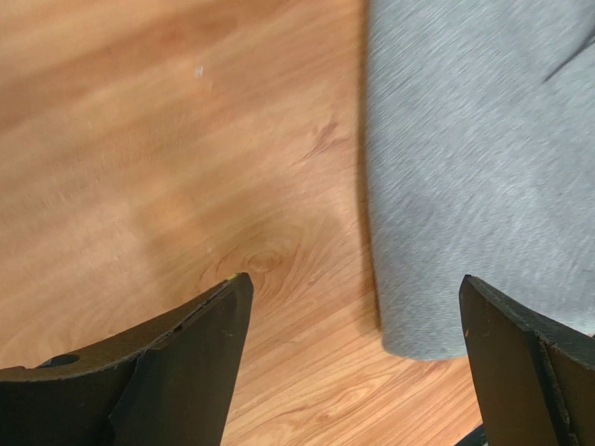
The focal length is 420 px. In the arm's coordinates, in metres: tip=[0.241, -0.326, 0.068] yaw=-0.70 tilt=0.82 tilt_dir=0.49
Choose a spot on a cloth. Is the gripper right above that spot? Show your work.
Cloth: pixel (525, 90)
Where the gripper would land: (313, 257)
Offset right in the image: about 0.118 m
Offset up in the image: about 0.088 m
Image right, in the arm's axes = (cos(yaw), sin(yaw)) = (cos(-0.70), sin(-0.70)) = (0.765, -0.644)
Image up, in the arm's axes = (-sin(yaw), cos(yaw)) = (0.644, 0.765)
Move = offset right * image right + offset up * image up = 0.118 * (0.765, -0.644) + 0.088 * (0.644, 0.765) = (0.147, -0.009) m
Goal = tip + move = (0.241, -0.326) + (0.147, -0.009) = (0.388, -0.335) m
Distance to move = sqrt(0.147^2 + (-0.009)^2) = 0.147 m
Lined up (within 0.02 m)? 0.147 >= 0.02, so no
